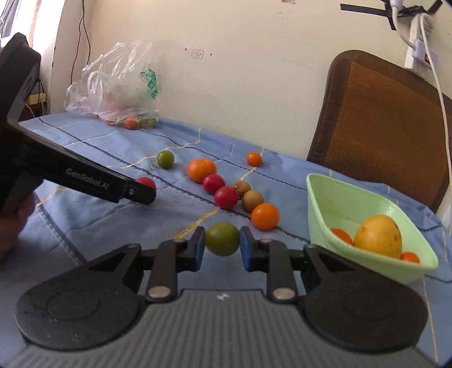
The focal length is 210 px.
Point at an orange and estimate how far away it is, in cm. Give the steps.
Position in the image: (198, 169)
Opposite edges: (189, 177), (212, 161)
Span in pixels = sqrt((212 - 189)^2 + (177 - 161)^2) = 28 px
Real span ≈ 4.0 cm
Distance = focal length * real span / span in pixels = 210 * 4.0 / 28 = 30.0 cm
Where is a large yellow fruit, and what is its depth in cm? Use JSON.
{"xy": [378, 235], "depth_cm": 15.9}
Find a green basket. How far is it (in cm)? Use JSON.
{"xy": [336, 203], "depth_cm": 28.2}
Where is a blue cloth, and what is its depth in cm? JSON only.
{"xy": [71, 228], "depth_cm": 16.6}
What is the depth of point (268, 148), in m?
0.48
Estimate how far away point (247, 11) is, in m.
0.37
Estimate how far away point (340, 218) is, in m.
0.28
